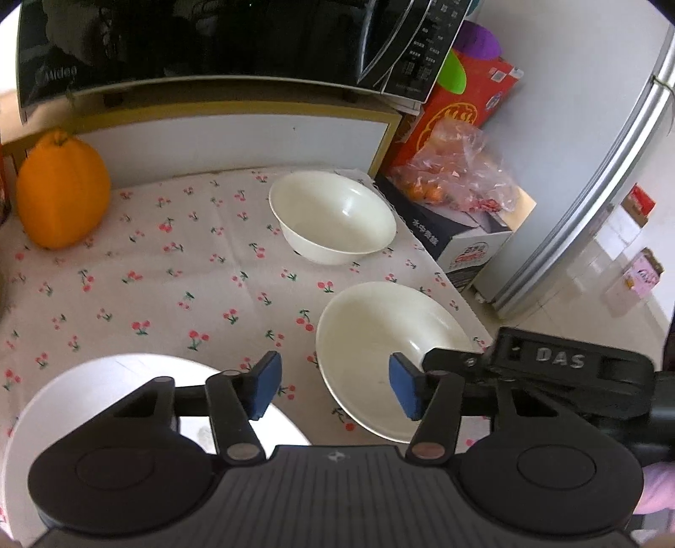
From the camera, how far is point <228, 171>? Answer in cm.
32.8
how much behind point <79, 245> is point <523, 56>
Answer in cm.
26.9
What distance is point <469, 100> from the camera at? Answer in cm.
49.8
